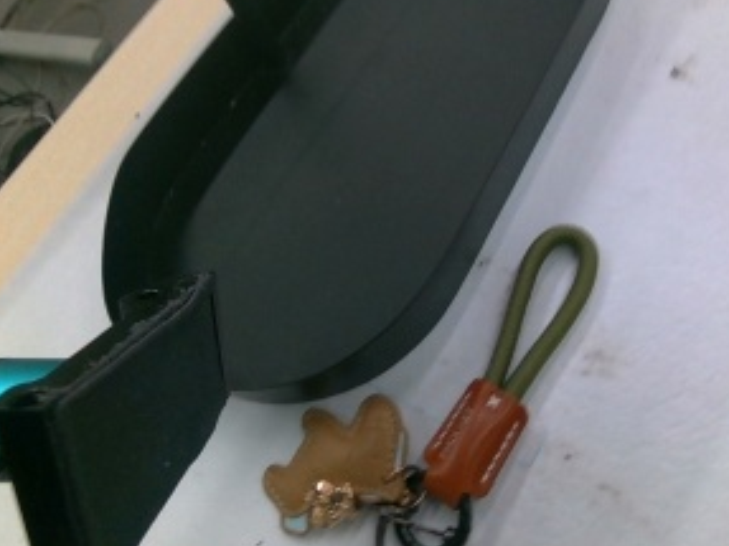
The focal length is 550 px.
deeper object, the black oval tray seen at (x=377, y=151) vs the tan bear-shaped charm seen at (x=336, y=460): black oval tray
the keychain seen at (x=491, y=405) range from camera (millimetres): 178
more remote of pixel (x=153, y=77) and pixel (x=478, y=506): pixel (x=153, y=77)
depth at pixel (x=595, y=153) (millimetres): 213
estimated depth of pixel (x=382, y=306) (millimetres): 216
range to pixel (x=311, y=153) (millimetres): 260
